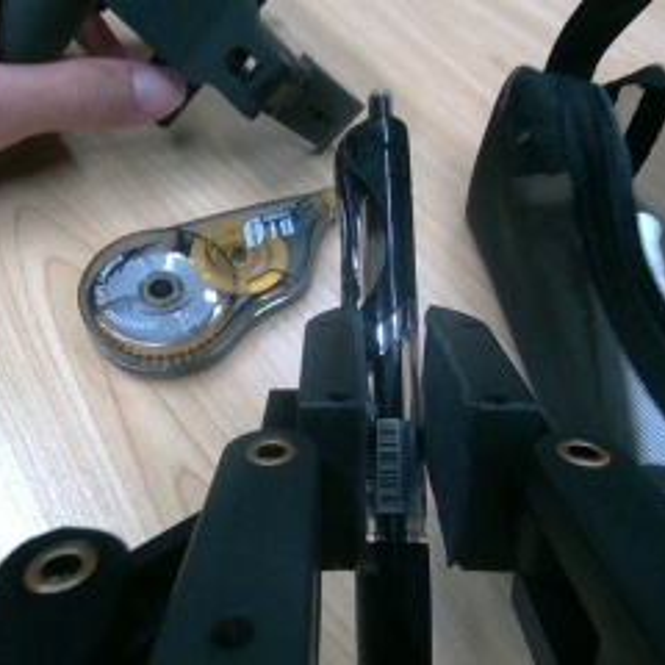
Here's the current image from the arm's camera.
Q: Where in the image do you see the black pen, and how far from the camera (in inches)?
A: x=378, y=236, 4.6 inches
Q: Point to the correction tape dispenser, then give the depth in inches.
A: x=198, y=281, 7.3 inches
Q: is there an open black pouch here
Reply YES or NO.
A: YES
